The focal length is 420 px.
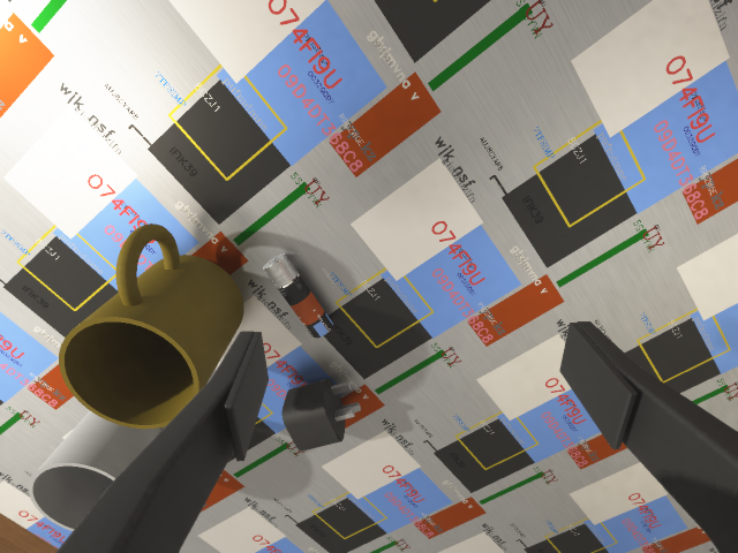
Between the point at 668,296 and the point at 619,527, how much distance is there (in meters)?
0.256

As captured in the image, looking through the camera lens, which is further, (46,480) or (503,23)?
(46,480)

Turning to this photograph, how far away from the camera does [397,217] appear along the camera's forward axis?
0.950 ft

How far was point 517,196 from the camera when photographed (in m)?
0.282

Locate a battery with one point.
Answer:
(298, 295)

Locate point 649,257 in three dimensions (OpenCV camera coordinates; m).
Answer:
(0.198, -0.013, 0.298)

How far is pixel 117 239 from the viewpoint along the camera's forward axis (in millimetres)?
300

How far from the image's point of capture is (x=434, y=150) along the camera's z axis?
27.1 cm

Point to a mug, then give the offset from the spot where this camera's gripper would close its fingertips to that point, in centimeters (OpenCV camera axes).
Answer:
(141, 360), offset (-17.5, 3.3, 15.4)

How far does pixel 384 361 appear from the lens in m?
0.339

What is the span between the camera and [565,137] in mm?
266

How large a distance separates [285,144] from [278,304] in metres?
0.118

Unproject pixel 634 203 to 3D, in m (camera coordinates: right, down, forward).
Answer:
(0.178, -0.049, 0.283)

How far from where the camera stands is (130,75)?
0.256 m

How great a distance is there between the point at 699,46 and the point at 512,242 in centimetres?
15.1

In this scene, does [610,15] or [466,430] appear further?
[466,430]

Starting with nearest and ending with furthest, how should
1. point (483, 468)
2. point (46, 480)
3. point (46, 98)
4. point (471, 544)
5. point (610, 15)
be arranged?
1. point (610, 15)
2. point (46, 98)
3. point (46, 480)
4. point (483, 468)
5. point (471, 544)

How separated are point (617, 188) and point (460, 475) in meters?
0.278

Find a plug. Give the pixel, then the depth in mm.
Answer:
[317,414], 314 mm

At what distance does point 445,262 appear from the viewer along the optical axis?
303 millimetres
